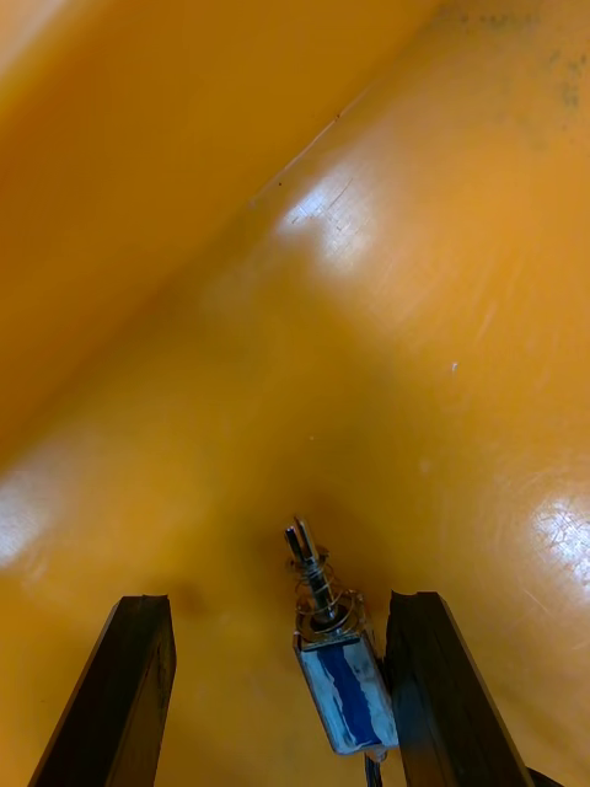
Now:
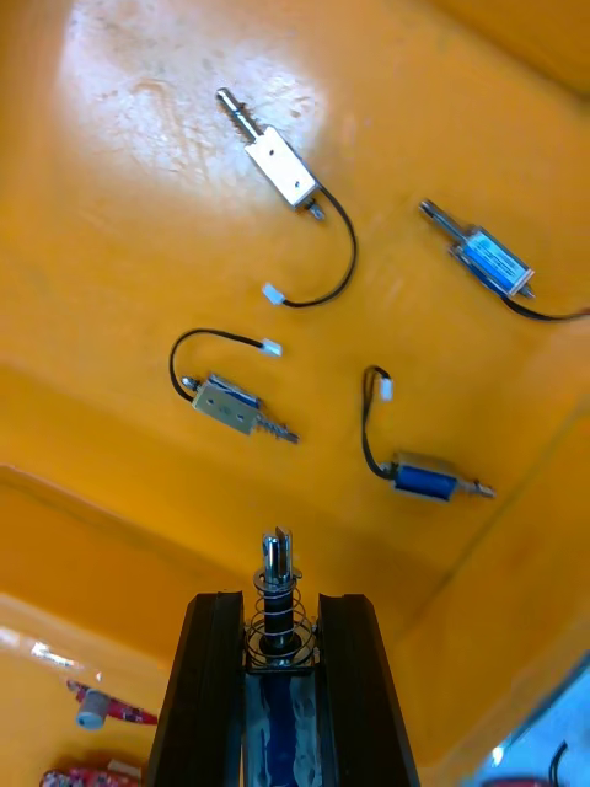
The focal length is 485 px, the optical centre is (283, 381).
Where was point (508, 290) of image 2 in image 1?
out of view
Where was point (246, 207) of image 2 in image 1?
out of view
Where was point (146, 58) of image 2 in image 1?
out of view
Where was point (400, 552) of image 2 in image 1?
out of view
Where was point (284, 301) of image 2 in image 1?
out of view
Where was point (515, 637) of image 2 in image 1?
out of view
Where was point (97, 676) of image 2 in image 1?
out of view
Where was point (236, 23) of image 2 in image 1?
out of view
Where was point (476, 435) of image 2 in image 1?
out of view
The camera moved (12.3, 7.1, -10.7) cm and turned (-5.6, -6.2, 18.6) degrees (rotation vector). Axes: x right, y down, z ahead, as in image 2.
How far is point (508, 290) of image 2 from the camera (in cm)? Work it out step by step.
Same point in image 1: out of view, so can't triangulate
Depth by eye ≈ 19.7 cm
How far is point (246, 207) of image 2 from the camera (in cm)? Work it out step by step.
Same point in image 1: out of view, so can't triangulate
Depth by eye ≈ 20.7 cm
